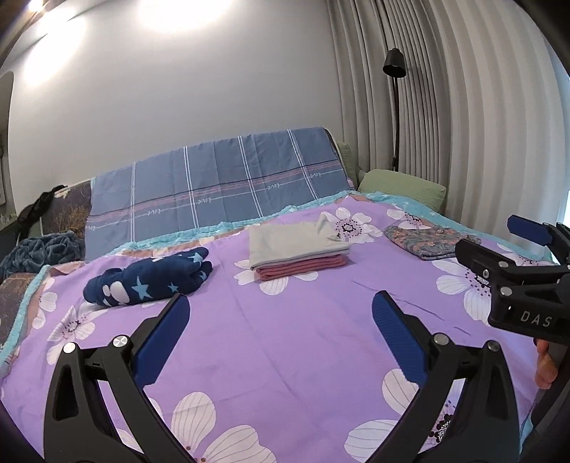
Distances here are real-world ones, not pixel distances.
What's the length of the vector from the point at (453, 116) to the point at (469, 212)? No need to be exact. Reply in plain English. About 487 millimetres apart.
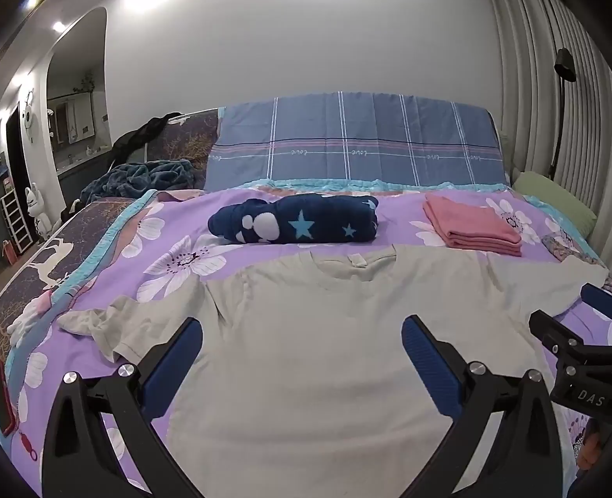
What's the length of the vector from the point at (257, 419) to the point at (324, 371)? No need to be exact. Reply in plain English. About 87 millimetres apart.
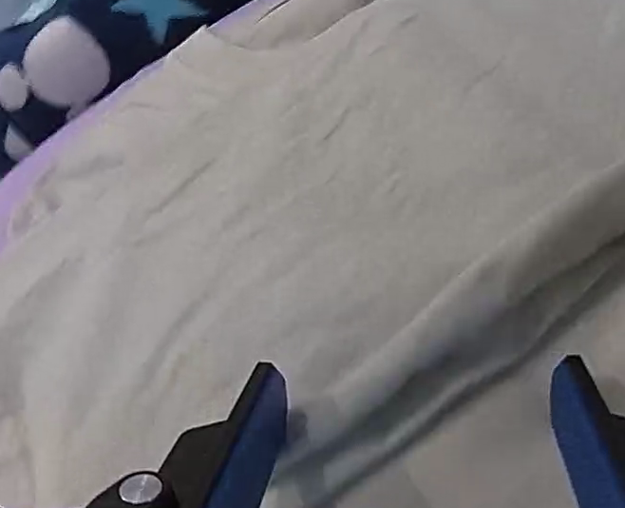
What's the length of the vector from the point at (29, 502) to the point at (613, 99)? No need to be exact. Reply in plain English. About 199 millimetres apart.
